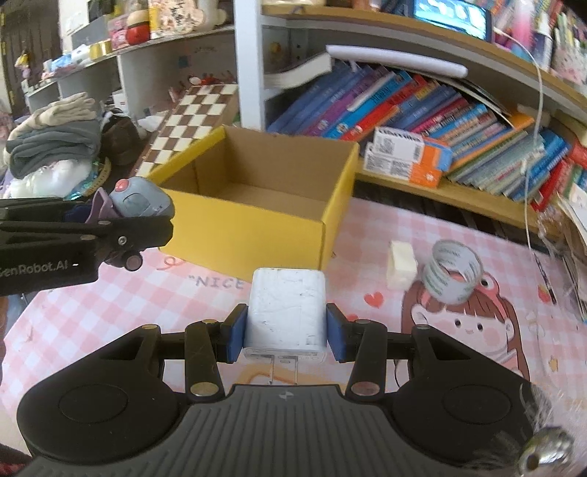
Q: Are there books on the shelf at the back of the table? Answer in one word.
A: Yes
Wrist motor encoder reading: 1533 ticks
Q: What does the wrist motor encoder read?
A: 1533 ticks
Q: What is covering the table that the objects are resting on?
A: A pink and white checked tablecloth
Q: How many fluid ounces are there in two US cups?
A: There are 16 US fluid ounces in two US cups.
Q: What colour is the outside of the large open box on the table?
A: Yellow
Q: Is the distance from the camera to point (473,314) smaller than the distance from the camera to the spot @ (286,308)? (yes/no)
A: No
